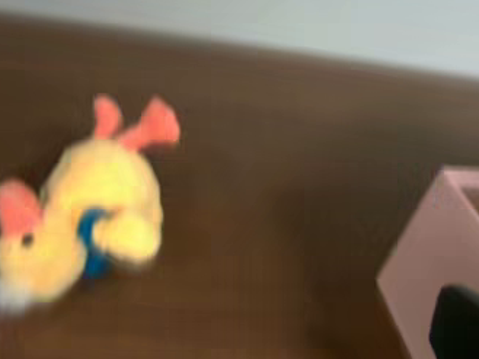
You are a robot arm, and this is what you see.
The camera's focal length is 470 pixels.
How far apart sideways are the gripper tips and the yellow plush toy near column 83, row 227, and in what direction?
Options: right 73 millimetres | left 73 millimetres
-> left 73 millimetres
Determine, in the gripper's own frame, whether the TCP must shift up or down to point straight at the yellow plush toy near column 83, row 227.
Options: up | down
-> down
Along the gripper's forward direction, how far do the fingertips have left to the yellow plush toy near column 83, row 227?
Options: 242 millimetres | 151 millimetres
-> 151 millimetres
